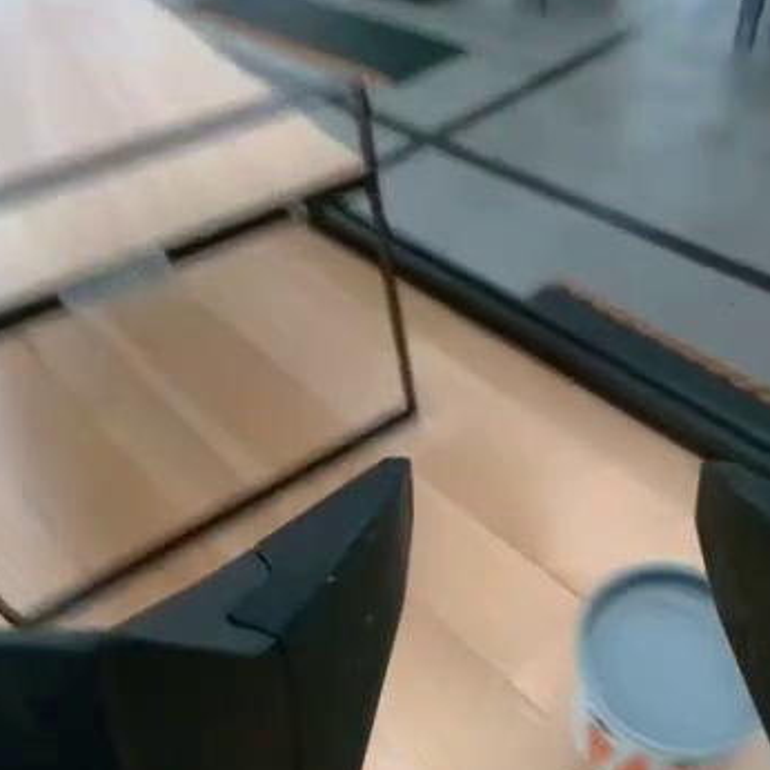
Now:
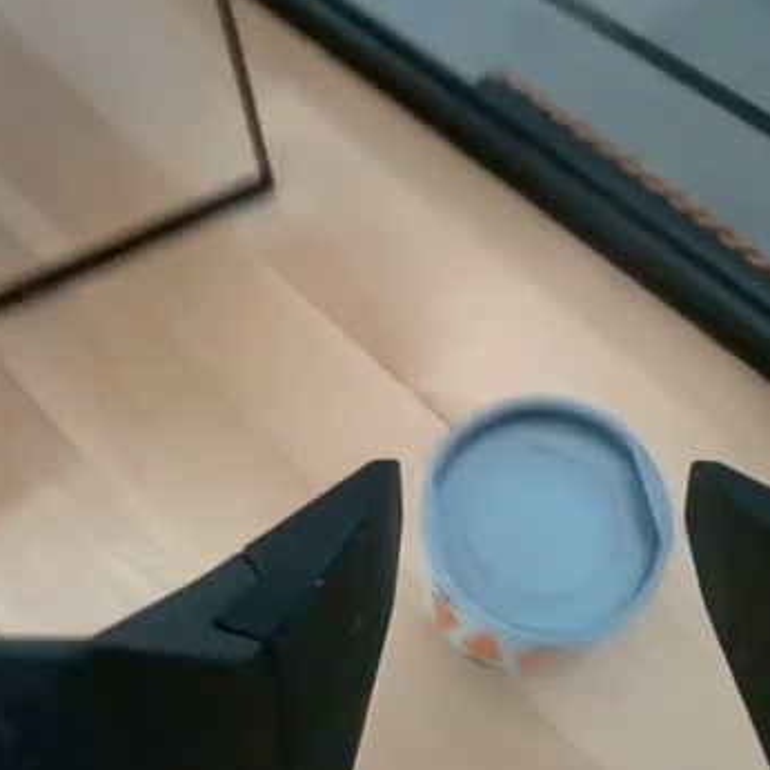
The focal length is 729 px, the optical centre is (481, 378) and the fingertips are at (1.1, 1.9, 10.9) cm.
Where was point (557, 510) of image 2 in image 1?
[682, 653]
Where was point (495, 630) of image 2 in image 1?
[647, 750]
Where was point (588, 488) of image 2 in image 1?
[704, 638]
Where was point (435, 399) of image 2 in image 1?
[566, 577]
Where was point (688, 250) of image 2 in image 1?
[756, 435]
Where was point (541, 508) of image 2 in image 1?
[669, 652]
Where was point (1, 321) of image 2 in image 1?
[220, 534]
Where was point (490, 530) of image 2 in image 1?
[631, 673]
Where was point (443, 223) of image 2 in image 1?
[550, 430]
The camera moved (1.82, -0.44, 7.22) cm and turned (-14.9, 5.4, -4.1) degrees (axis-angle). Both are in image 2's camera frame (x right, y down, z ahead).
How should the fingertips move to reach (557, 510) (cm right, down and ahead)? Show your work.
Match in image 1: (682, 653)
Lens distortion: small
Corrected for the turn = (682, 653) rotated by (14.9, -5.4, 4.1) degrees = (588, 458)
Shift in y = 458 - 510 = -52 px
Pixels from centre = 458 - 378 = 80 px
Depth = (focal length · move down - pixels from centre · move ahead) / shift = (729 · (-0.44) - 80 · 7.22) / (-52) = (-320.76 - 577.6) / (-52) = -898.36 / (-52) = 17.3 cm
Right of the camera = (x - centre x) · depth / focal length = (557 - 481) · 17.3 / 729 = 1.8 cm
Down from the camera = (y - centre y) · depth / focal length = (510 - 378) · 17.3 / 729 = 3.1 cm
Offset = (right, down, depth) - fingertips = (1.8, 3.1, 17.3) - (1.1, 1.9, 10.9) = (0.7, 1.2, 6.4) cm
Between the fingers? no
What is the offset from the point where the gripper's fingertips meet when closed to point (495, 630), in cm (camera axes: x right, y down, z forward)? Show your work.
Match in image 1: (647, 750)
Lens distortion: small
Corrected for the turn = (647, 750) rotated by (14.9, -5.4, 4.1) degrees = (547, 538)
Shift in y = 538 - 630 = -92 px
Pixels from centre = 538 - 378 = 160 px
Depth = (focal length · move down - pixels from centre · move ahead) / shift = (729 · (-0.44) - 160 · 7.22) / (-92) = (-320.76 - 1155.2) / (-92) = -1475.96 / (-92) = 16.0 cm
Right of the camera = (x - centre x) · depth / focal length = (495 - 481) · 16.0 / 729 = 0.3 cm
Down from the camera = (y - centre y) · depth / focal length = (630 - 378) · 16.0 / 729 = 5.5 cm
Offset = (right, down, depth) - fingertips = (0.3, 5.5, 16.0) - (1.1, 1.9, 10.9) = (-0.8, 3.6, 5.1) cm
Between the fingers? no
